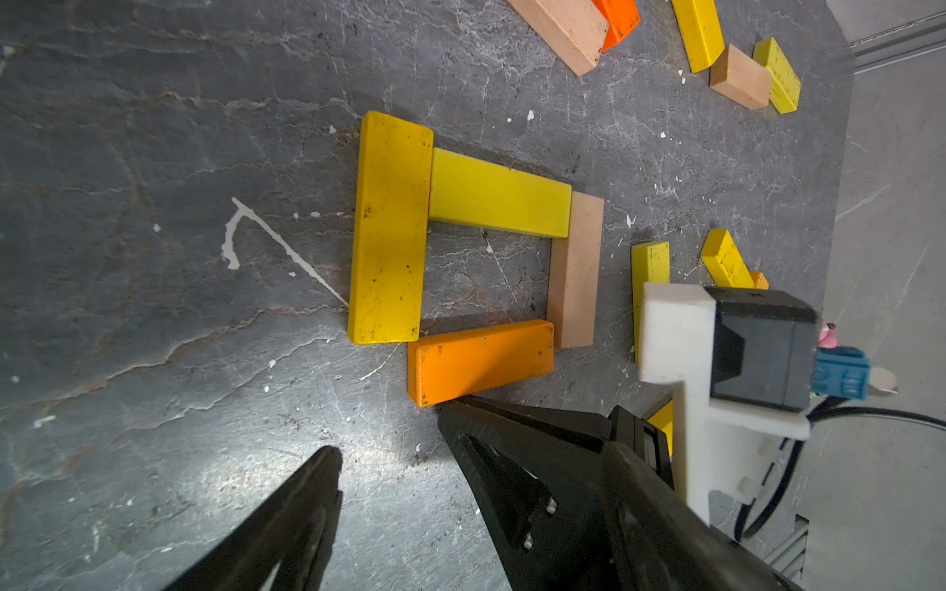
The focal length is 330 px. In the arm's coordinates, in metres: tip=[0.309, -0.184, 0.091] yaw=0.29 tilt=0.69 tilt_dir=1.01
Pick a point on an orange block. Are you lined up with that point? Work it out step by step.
Orange block: pixel (458, 364)
Where the gripper would land, going straight down: (388, 389)
Gap right in the image ~ 0.029 m
Gap up in the image ~ 0.011 m
Image right, in the arm's axes = (cos(yaw), sin(yaw)) = (cos(0.29), sin(0.29)) = (0.958, 0.286)
Image up, in the arm's axes = (-sin(yaw), cos(yaw)) = (-0.286, 0.958)
Move = gap right * image right + gap up * image up = 0.029 * (0.958, 0.286) + 0.011 * (-0.286, 0.958) = (0.025, 0.019) m
Goal = tip + move = (0.309, -0.184) + (0.025, 0.019) = (0.334, -0.165) m
Distance to move = sqrt(0.025**2 + 0.019**2) = 0.031 m
Lined up (within 0.02 m)? 0.031 >= 0.02, so no
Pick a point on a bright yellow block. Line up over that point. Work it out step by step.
Bright yellow block: pixel (766, 54)
Where the gripper would land, going straight down: (388, 389)
Gap right in the image ~ 0.363 m
Gap up in the image ~ 0.248 m
Image right, in the arm's axes = (cos(yaw), sin(yaw)) = (cos(0.29), sin(0.29)) = (0.958, 0.286)
Image up, in the arm's axes = (-sin(yaw), cos(yaw)) = (-0.286, 0.958)
Move = gap right * image right + gap up * image up = 0.363 * (0.958, 0.286) + 0.248 * (-0.286, 0.958) = (0.277, 0.341) m
Goal = tip + move = (0.309, -0.184) + (0.277, 0.341) = (0.586, 0.157) m
Distance to move = sqrt(0.277**2 + 0.341**2) = 0.439 m
Lined up before the move (within 0.02 m)? 0.439 >= 0.02, so no
